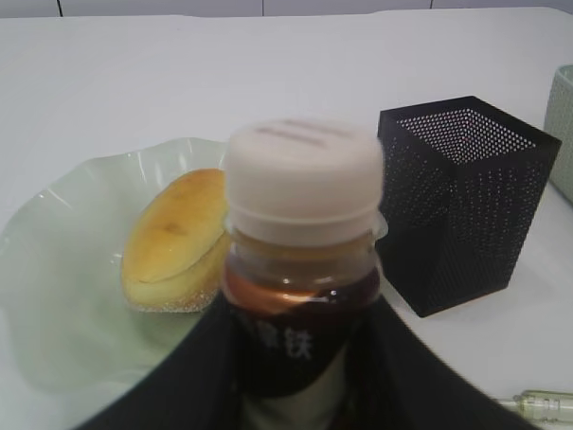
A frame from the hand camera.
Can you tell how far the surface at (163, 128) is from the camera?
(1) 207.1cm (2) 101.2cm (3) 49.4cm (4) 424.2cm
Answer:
(3)
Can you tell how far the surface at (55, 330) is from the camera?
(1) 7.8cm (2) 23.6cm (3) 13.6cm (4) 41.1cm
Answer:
(2)
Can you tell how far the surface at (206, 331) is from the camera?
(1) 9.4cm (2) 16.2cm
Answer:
(1)
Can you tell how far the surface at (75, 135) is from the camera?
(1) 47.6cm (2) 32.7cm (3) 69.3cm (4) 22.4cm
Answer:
(1)
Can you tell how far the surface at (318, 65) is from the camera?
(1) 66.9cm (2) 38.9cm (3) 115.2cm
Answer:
(1)
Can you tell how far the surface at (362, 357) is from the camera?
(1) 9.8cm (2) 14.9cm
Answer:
(1)
